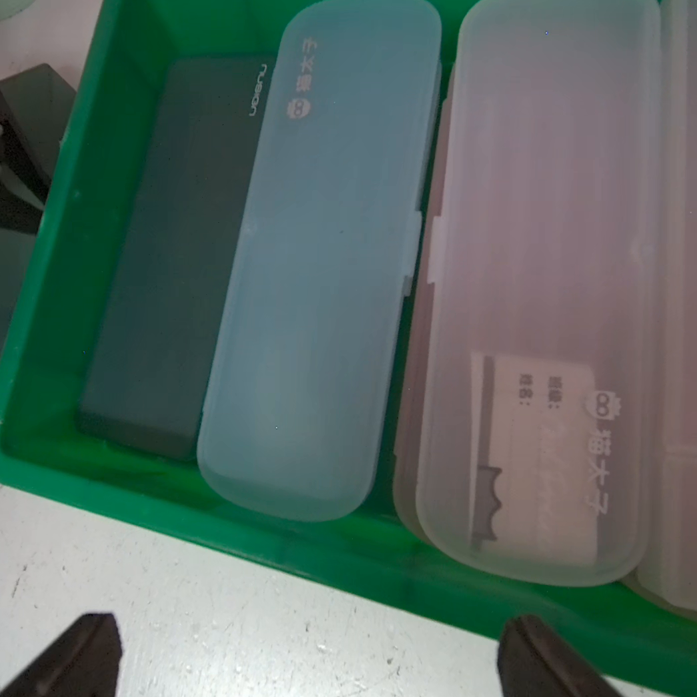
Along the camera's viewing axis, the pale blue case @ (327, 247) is 19.5 centimeters out.
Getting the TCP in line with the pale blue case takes 0.1 centimeters to the right and 5.2 centimeters up.
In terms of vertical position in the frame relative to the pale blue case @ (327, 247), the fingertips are further down.
